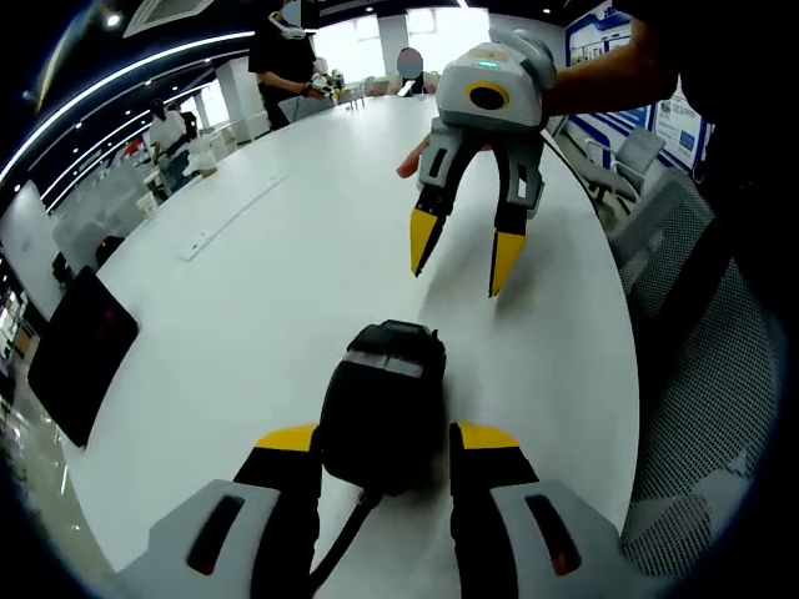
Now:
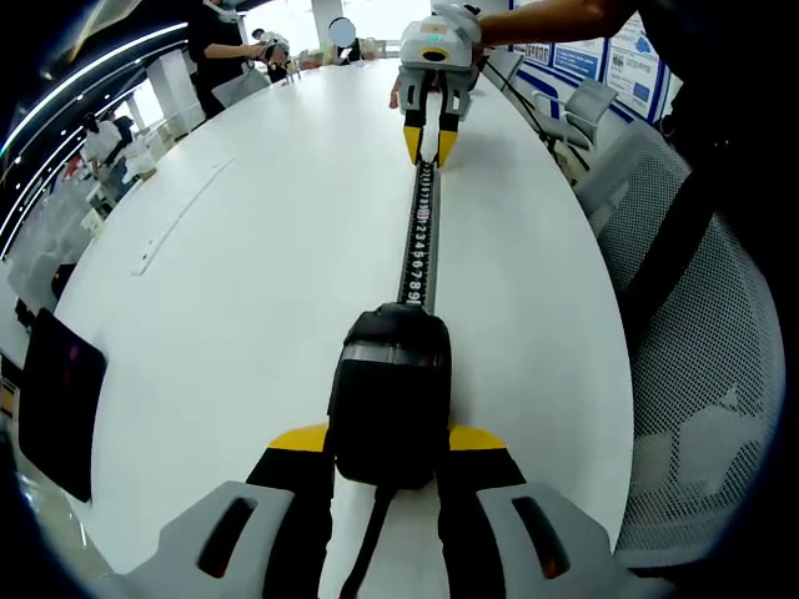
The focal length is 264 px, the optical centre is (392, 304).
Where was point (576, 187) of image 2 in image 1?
[612, 232]
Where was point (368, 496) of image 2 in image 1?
[353, 498]
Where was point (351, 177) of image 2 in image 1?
[398, 206]
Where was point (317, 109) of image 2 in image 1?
[376, 137]
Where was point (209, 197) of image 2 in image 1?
[263, 205]
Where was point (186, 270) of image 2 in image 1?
[232, 265]
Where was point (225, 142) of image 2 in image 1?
[285, 156]
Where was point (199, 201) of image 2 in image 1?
[254, 206]
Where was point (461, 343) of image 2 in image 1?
[474, 371]
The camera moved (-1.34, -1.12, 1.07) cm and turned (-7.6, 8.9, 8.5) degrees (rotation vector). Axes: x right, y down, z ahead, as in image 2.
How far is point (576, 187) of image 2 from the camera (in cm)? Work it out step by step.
Match in image 1: (612, 232)
Lens distortion: too large to triangulate
Depth by eye ≈ 27.6 cm
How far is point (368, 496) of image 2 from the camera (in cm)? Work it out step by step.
Match in image 1: (353, 498)
Lens distortion: too large to triangulate
Depth by eye ≈ 13.1 cm
